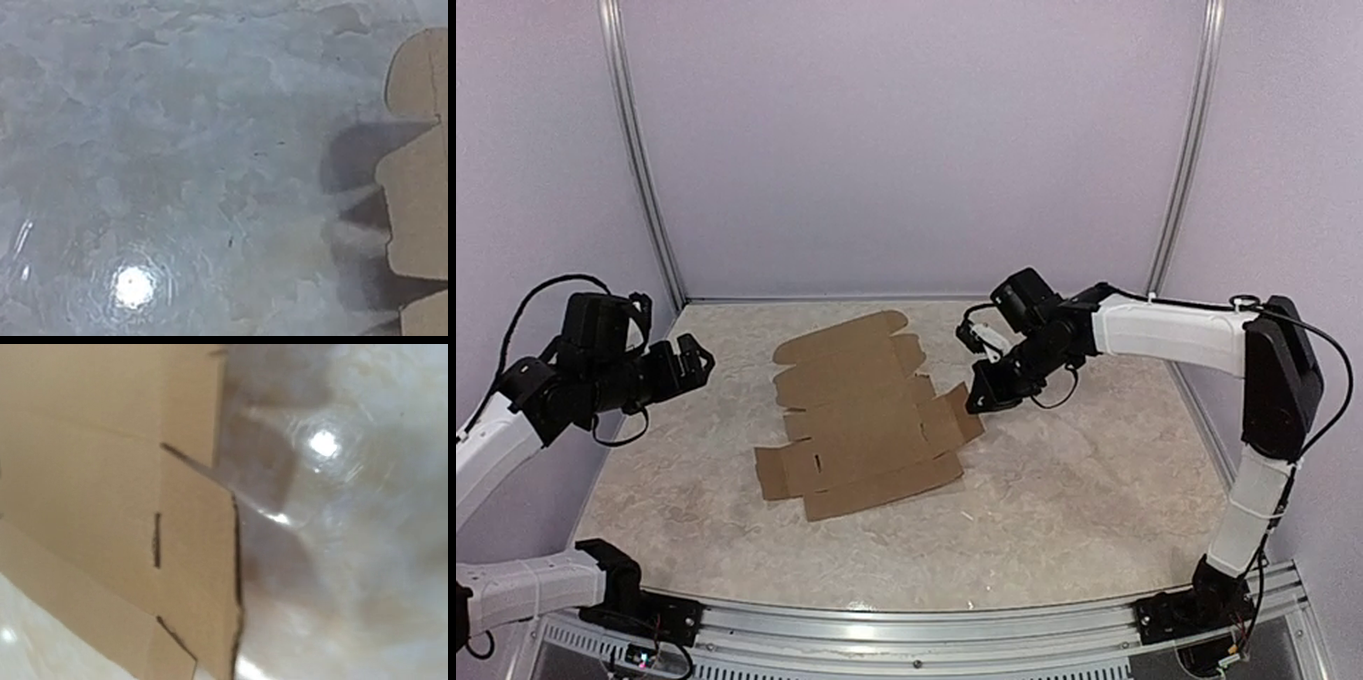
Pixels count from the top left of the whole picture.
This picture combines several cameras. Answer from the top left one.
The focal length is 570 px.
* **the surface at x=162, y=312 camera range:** 30 cm
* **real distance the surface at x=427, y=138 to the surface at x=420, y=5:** 21 cm
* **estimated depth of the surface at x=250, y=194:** 34 cm
